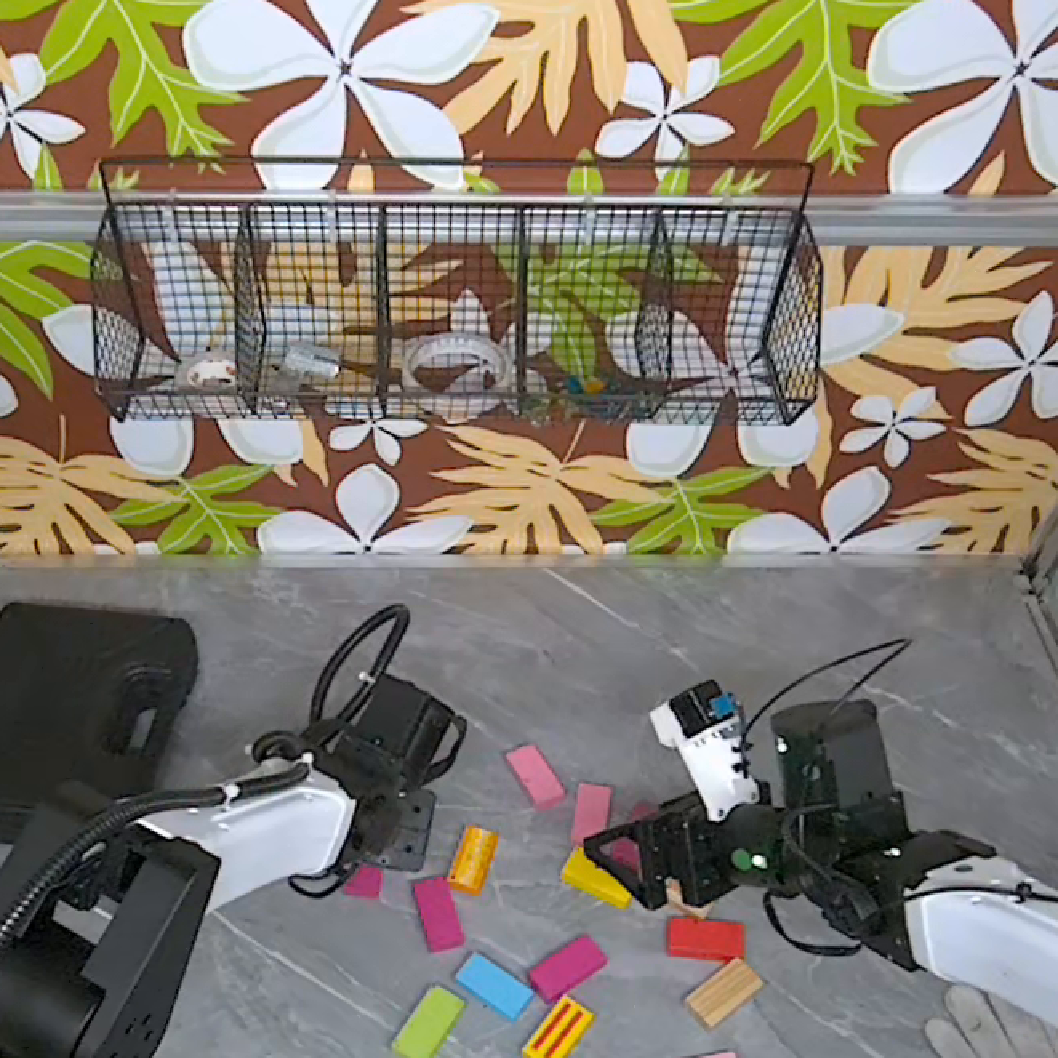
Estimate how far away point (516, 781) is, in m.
1.05
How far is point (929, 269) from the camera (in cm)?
100.5
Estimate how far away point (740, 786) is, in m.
0.82
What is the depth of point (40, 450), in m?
1.16
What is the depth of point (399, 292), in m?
0.99
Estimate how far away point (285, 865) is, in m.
0.68
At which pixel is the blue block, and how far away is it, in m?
(503, 991), 0.922 m
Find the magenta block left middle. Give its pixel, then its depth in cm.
(436, 905), 98.2 cm
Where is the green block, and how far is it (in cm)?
(418, 1039), 90.2 cm
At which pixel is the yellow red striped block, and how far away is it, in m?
(561, 1033), 0.900 m
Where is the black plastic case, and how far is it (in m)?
(34, 671), 1.062 m
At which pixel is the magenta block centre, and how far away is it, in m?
(570, 965), 0.949 m
